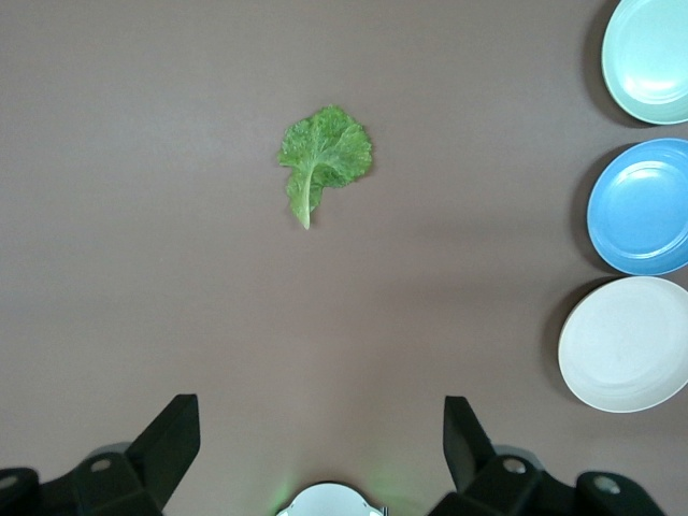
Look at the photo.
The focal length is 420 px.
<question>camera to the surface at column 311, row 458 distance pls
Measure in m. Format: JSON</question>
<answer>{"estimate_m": 0.708}</answer>
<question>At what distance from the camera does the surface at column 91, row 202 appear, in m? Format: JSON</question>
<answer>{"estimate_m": 0.616}</answer>
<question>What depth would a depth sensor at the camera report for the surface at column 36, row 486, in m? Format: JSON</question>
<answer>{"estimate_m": 0.100}</answer>
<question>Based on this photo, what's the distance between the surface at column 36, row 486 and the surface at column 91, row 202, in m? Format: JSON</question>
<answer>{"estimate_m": 0.617}</answer>
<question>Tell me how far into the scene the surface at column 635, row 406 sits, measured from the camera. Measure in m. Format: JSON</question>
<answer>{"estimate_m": 0.669}</answer>
